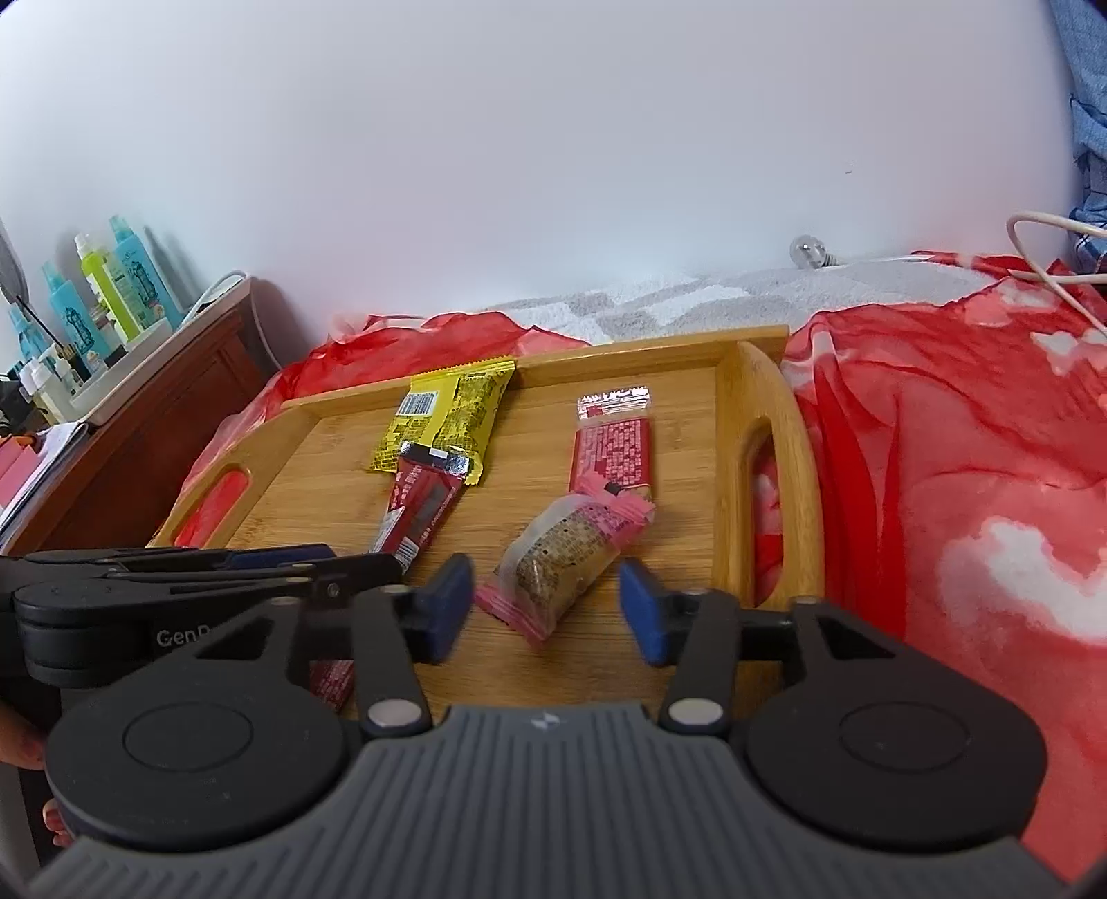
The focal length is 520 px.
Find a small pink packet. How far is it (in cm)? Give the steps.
Pixel: (582, 532)
Opposite edges: (502, 620), (620, 488)
Size in pixels = √((620 − 502)² + (620 − 488)²) = 177 px
True size ≈ 6.5 cm
Distance from the camera = focal length × true size / size in pixels = 520 × 6.5 / 177 = 19.1 cm
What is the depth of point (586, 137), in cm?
40.3
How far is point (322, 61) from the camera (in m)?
0.39
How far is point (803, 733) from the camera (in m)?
0.05
